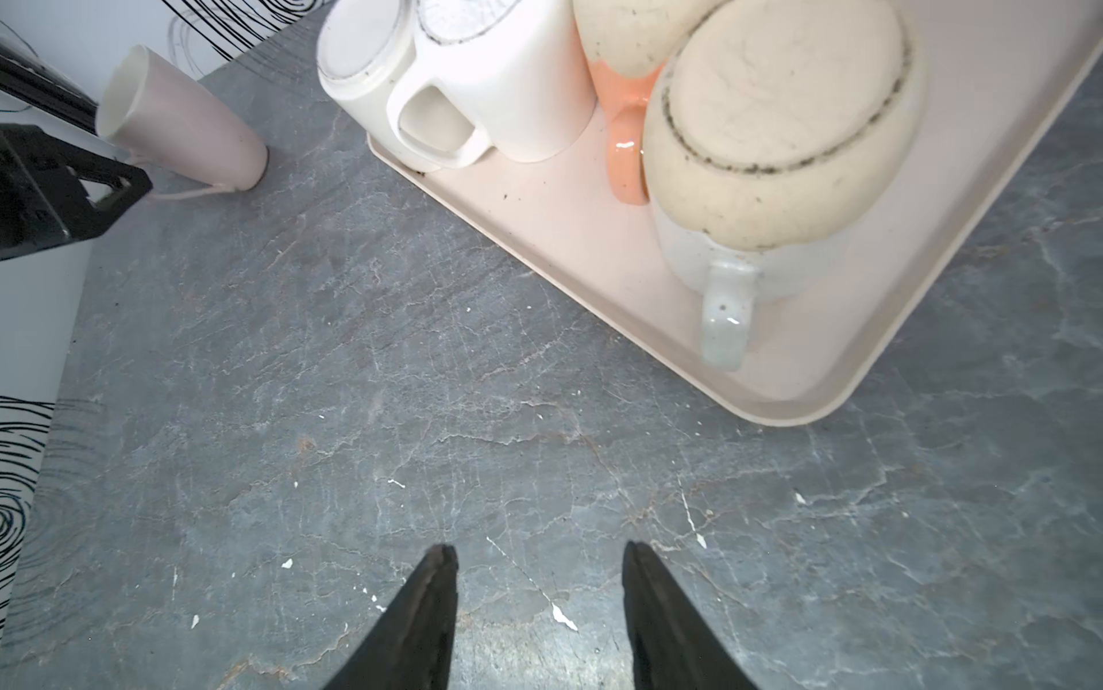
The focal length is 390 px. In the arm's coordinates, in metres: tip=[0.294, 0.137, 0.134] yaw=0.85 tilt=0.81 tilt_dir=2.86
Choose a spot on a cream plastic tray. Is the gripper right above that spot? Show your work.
Cream plastic tray: pixel (802, 375)
Going straight down, the gripper lands at: (629, 498)
Gap right in the image: about 0.086 m
Gap up in the image: about 0.055 m
Image right, in the arm's axes = (cos(yaw), sin(yaw)) = (cos(0.85), sin(0.85)) = (0.660, 0.751)
Image up, in the arm's axes = (-sin(yaw), cos(yaw)) = (-0.751, 0.660)
Move = gap right * image right + gap up * image up = 0.086 * (0.660, 0.751) + 0.055 * (-0.751, 0.660) = (0.015, 0.101) m
New position = tip + move = (0.294, 0.137) + (0.015, 0.101) = (0.309, 0.238) m
Distance to move = sqrt(0.015^2 + 0.101^2) = 0.102 m
Lined up (within 0.02 m)? 0.102 >= 0.02, so no
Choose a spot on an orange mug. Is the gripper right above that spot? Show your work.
Orange mug: pixel (622, 94)
Going straight down, the gripper lands at: (629, 498)
Gap right in the image: about 0.020 m
Gap up in the image: about 0.182 m
Image right, in the arm's axes = (cos(yaw), sin(yaw)) = (cos(0.85), sin(0.85)) = (0.660, 0.751)
Image up, in the arm's axes = (-sin(yaw), cos(yaw)) = (-0.751, 0.660)
Move = gap right * image right + gap up * image up = 0.020 * (0.660, 0.751) + 0.182 * (-0.751, 0.660) = (-0.123, 0.135) m
New position = tip + move = (0.294, 0.137) + (-0.123, 0.135) = (0.171, 0.272) m
Distance to move = sqrt((-0.123)^2 + 0.135^2) = 0.183 m
Lined up (within 0.02 m)? 0.183 >= 0.02, so no
